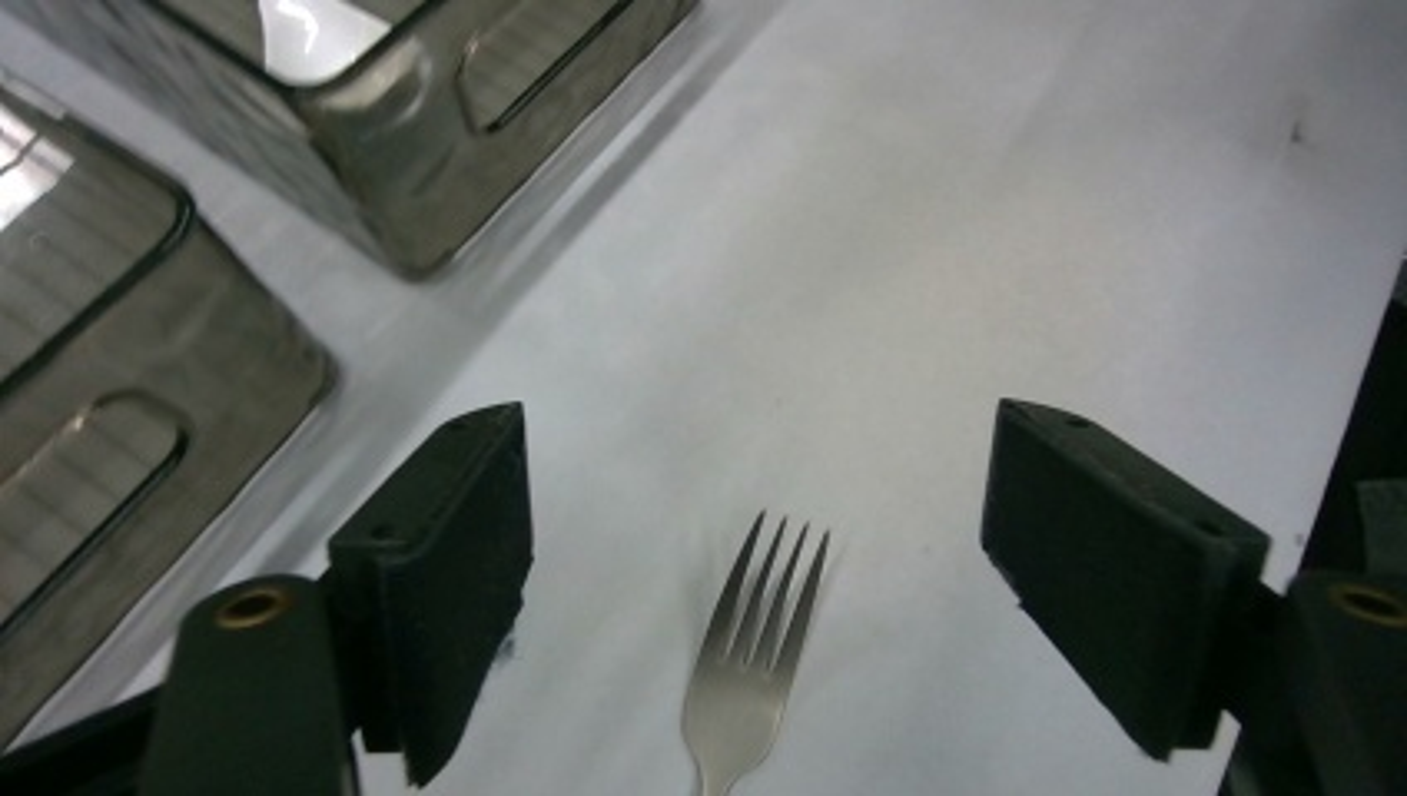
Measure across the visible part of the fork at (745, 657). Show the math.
Real span ≈ 2.4 cm
Edges: (703, 644), (795, 672)
Span in the image = √((795 - 703)² + (672 - 644)²) = 96 px
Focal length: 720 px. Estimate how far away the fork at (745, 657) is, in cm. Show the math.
Depth = focal length × real span / span in the image = 720 × 2.4 / 96 = 18.0 cm
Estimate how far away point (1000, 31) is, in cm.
26.2
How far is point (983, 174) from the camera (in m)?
0.239
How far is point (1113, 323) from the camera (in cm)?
22.2
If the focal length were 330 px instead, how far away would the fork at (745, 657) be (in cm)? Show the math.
Depth = focal length × real span / span in the image = 330 × 2.4 / 96 = 8.2 cm
